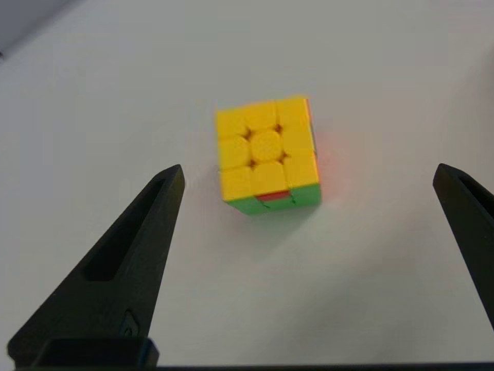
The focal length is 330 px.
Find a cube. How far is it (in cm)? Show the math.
Pixel: (266, 143)
Edges: (219, 163), (315, 148)
Apparent size = √((315 − 219)² + (163 − 148)²) = 97 px
True size ≈ 5.9 cm
Depth = focal length × true size ÷ apparent size = 330 × 5.9 ÷ 97 = 20.1 cm
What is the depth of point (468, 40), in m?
0.266
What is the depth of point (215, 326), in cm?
23.5
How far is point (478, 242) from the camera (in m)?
0.093
